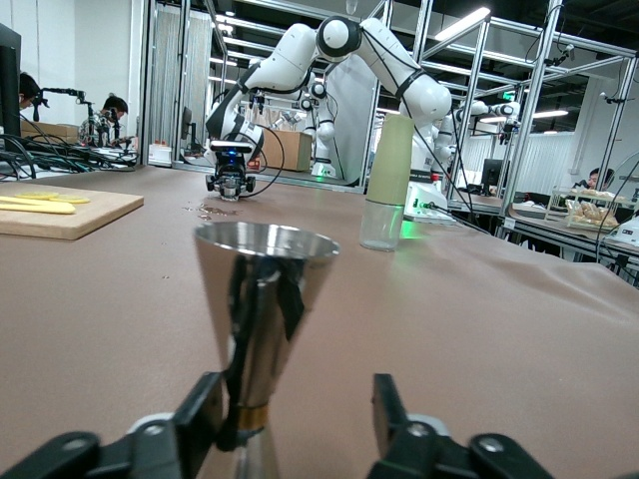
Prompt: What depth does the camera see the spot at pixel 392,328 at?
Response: 35.6 cm.

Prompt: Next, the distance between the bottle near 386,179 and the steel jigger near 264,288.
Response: 59.4 cm.

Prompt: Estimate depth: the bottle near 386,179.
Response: 67.0 cm.

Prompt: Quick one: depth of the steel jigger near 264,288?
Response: 10.3 cm.

